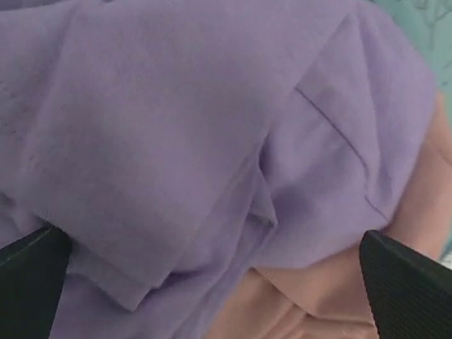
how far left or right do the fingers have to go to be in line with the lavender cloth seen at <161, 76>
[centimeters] Left: 1.3 cm.
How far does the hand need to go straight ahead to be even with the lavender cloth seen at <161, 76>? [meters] 0.024 m.
